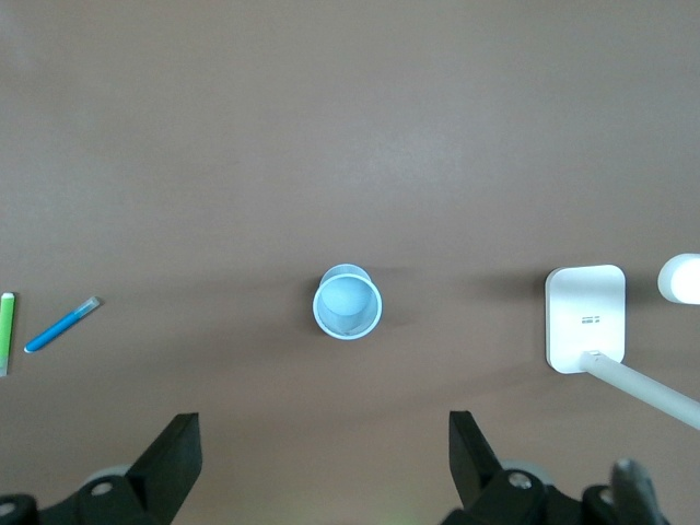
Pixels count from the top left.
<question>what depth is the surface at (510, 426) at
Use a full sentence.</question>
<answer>The surface at (510, 426) appears at a camera distance of 68.8 cm.</answer>
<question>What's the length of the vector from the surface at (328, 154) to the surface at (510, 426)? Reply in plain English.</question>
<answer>Straight-line distance, the surface at (328, 154) to the surface at (510, 426): 52.1 cm.</answer>
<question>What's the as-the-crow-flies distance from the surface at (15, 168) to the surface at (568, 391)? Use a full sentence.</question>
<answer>The surface at (15, 168) and the surface at (568, 391) sit about 91.3 cm from each other.</answer>
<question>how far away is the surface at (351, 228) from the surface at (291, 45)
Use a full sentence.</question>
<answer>The 3D distance between the surface at (291, 45) and the surface at (351, 228) comes to 27.5 cm.</answer>
